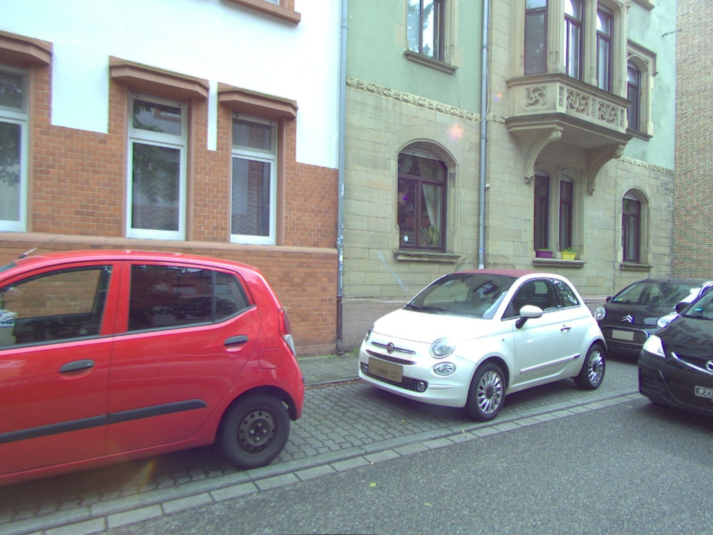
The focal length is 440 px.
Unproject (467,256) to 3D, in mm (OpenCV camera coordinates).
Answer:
(2291, -217, 9292)

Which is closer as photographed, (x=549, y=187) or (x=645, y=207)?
(x=549, y=187)

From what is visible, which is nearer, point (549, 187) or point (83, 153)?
point (83, 153)

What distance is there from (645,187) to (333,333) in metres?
11.3

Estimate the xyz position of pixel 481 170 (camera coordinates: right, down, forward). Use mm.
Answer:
(2605, -1950, 9337)

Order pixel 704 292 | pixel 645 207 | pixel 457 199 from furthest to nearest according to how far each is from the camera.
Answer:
pixel 645 207 → pixel 457 199 → pixel 704 292

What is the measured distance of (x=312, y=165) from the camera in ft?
23.5

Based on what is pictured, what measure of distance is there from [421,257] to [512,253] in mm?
2476

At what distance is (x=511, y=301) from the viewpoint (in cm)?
489

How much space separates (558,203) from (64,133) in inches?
428

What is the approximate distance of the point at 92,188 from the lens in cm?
543

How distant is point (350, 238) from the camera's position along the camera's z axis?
301 inches

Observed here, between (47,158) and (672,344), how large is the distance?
7451mm

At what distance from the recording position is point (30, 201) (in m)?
5.06

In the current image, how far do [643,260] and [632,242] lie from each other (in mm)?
675

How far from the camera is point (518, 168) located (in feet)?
32.5

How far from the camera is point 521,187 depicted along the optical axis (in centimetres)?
997

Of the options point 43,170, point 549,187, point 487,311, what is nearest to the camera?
point 487,311

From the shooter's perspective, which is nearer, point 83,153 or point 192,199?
point 83,153

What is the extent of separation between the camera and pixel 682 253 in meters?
18.7

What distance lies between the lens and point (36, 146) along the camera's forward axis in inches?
201

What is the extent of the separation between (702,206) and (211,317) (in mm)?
21312

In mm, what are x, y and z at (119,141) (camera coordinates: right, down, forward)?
(-3113, -1578, 5601)
